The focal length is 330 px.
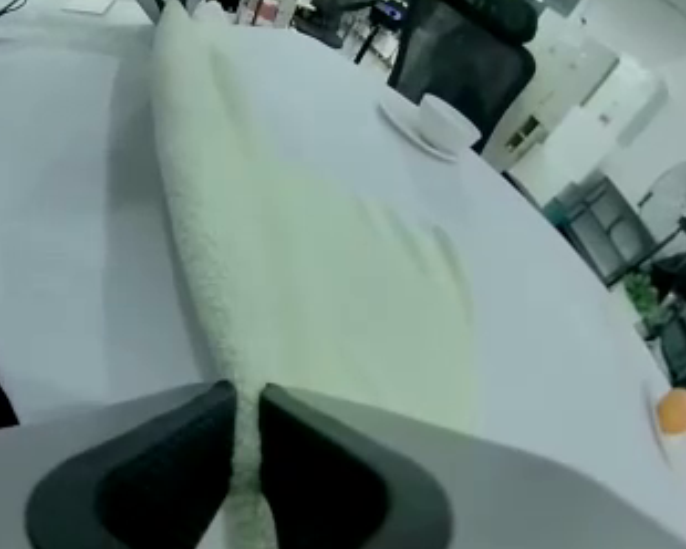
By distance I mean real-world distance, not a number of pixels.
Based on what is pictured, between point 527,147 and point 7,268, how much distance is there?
362.1 centimetres

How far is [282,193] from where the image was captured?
0.717ft

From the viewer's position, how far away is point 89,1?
2.711 ft

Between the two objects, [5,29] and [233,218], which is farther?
[5,29]

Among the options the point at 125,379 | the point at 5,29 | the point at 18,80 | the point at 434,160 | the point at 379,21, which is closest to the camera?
the point at 125,379

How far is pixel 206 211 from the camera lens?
0.140 m

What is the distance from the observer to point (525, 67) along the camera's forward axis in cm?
101.8

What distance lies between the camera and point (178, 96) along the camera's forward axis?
0.163 m

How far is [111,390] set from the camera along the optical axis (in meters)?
0.123

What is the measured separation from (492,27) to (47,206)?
4.279ft

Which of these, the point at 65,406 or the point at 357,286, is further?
the point at 357,286

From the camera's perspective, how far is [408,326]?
21.6cm

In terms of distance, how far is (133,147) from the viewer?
19.6cm

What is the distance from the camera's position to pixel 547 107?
275.8cm

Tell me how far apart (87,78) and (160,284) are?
22.3cm

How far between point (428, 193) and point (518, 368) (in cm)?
20.5

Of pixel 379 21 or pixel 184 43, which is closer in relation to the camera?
pixel 184 43

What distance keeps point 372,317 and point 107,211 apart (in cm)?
17.3

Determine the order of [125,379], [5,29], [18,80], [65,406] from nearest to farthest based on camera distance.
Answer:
1. [65,406]
2. [125,379]
3. [18,80]
4. [5,29]

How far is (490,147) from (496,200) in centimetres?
323.2

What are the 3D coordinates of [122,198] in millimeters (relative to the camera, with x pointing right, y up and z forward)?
(-135, 46, 172)

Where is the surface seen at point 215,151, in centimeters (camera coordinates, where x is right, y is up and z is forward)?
(-6.7, 6.7, 16.2)

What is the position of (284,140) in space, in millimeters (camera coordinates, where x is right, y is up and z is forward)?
(-52, 128, 298)
